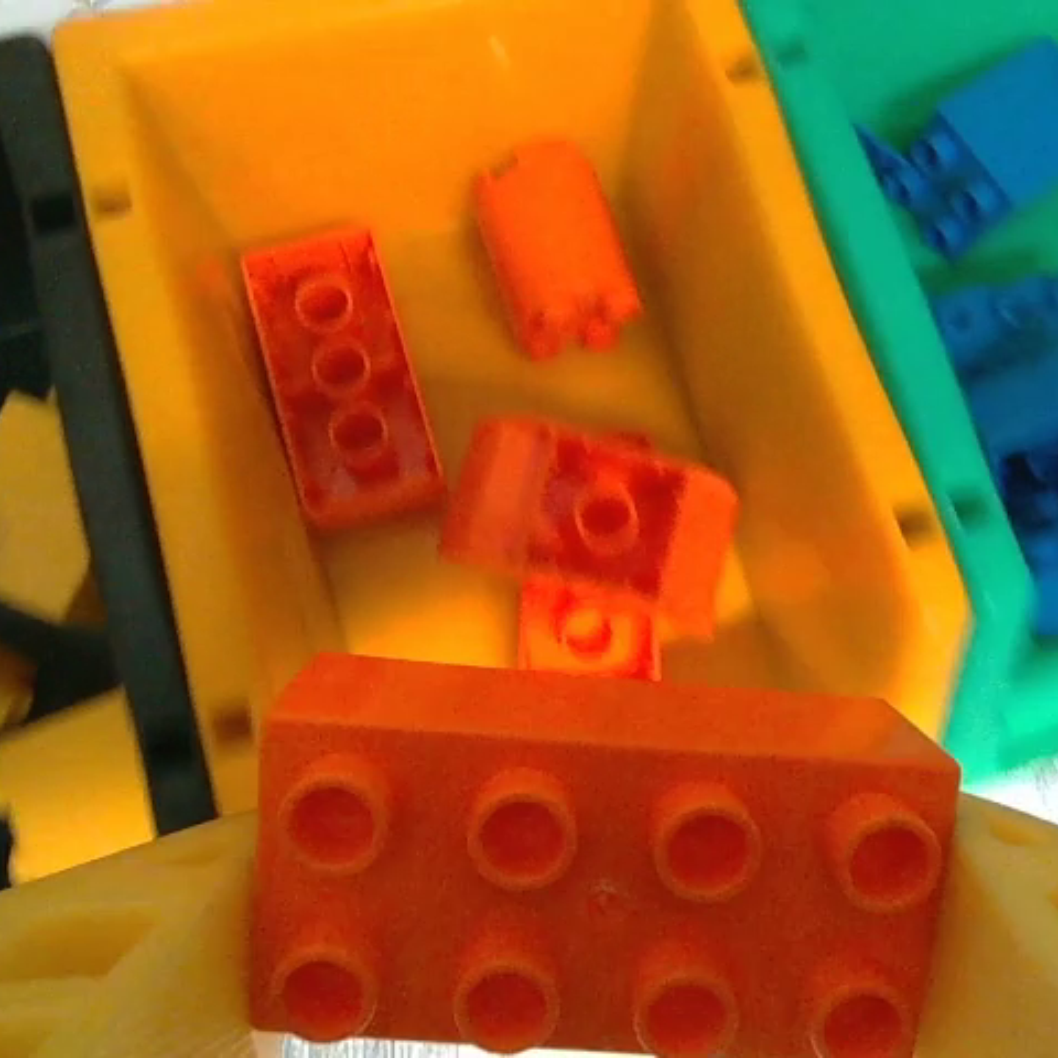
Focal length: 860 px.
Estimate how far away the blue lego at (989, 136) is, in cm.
21.0
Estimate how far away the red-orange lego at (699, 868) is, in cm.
7.4
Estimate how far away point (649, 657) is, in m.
0.20
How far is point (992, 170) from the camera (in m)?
0.20
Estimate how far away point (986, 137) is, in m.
0.21
